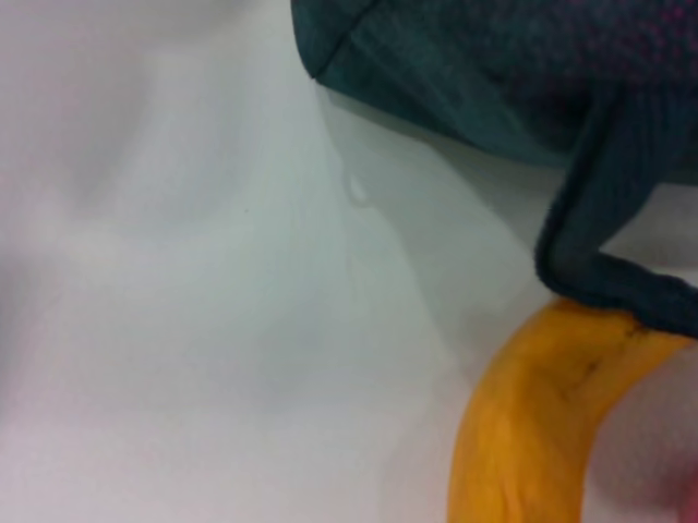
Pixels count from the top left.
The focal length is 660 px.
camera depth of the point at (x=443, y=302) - 25 centimeters
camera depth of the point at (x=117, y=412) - 23 centimeters
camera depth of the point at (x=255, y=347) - 24 centimeters
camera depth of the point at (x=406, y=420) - 24 centimeters
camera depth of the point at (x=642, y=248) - 25 centimeters
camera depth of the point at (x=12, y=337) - 24 centimeters
